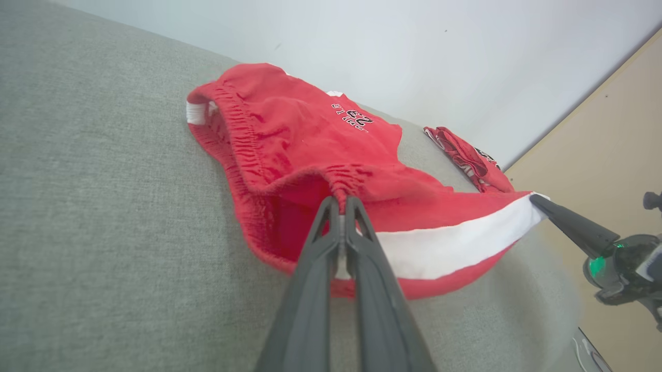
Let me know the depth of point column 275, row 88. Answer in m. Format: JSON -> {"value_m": 0.275}
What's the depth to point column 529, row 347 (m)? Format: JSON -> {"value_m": 0.248}
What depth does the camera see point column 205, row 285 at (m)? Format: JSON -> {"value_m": 0.136}
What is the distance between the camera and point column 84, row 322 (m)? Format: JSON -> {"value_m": 0.103}
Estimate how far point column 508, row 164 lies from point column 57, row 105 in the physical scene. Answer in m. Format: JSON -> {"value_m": 1.545}
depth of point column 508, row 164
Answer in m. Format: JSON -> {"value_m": 1.256}
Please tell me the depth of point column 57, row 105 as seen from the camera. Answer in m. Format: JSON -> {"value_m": 0.156}
